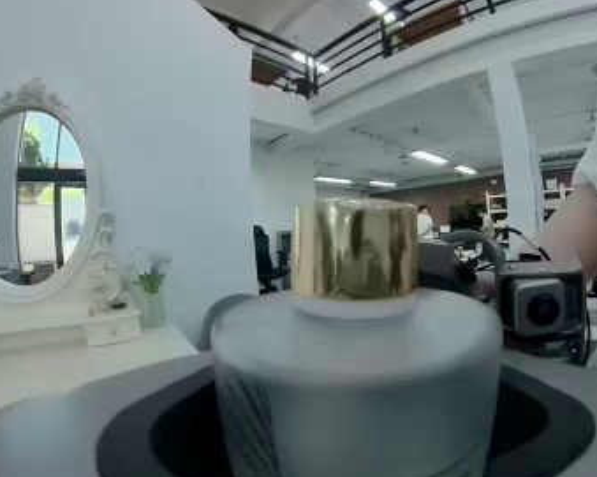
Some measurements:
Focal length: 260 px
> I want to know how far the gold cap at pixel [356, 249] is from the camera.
0.2 feet
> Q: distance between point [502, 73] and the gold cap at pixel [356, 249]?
8.2 feet
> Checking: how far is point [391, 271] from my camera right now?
0.2 feet
